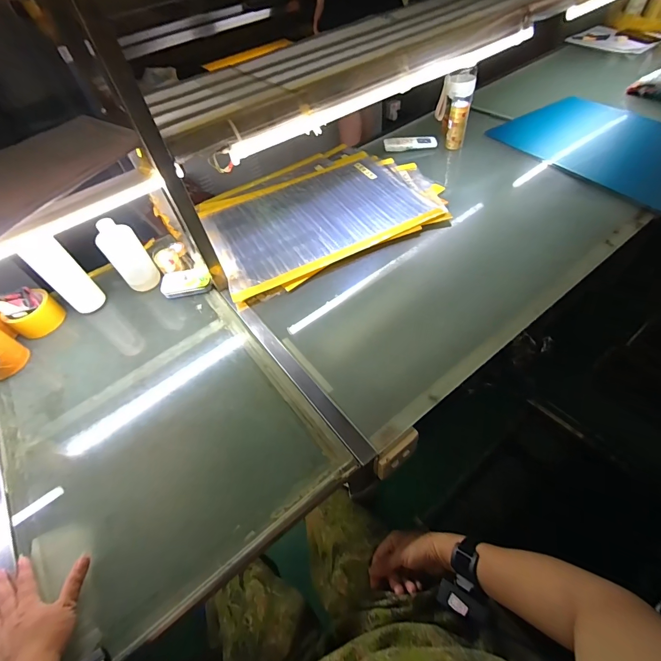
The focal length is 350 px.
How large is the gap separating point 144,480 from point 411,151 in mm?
1117

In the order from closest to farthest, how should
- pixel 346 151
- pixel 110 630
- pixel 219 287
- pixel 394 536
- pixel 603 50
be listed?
pixel 110 630
pixel 394 536
pixel 219 287
pixel 346 151
pixel 603 50

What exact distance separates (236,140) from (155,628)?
731mm

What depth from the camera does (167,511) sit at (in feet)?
1.757

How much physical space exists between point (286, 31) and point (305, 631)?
2.204 m

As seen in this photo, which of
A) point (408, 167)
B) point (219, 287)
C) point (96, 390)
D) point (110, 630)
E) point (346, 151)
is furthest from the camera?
point (346, 151)

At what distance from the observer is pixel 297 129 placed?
677 millimetres

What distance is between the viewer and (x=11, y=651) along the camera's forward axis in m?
0.401

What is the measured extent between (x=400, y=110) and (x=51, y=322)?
2232mm

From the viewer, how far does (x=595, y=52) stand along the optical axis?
1531 millimetres

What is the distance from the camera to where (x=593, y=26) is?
4.744 ft

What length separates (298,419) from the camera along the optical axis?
23.63 inches

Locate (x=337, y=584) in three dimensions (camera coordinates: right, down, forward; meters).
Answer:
(0.012, 0.410, 0.567)

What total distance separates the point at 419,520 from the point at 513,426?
16.17 inches

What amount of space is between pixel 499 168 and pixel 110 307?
1.289 m

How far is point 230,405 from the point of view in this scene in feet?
2.064

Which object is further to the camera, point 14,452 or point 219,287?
point 219,287

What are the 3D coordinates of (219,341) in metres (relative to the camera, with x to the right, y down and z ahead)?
(-0.225, 0.022, 0.711)

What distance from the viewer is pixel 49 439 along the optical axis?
0.611 m

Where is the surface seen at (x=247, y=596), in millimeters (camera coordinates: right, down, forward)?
(-136, 436, 574)

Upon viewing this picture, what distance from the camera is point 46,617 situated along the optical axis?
419 mm

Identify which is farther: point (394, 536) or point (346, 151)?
point (346, 151)

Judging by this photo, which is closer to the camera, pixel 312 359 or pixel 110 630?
pixel 110 630
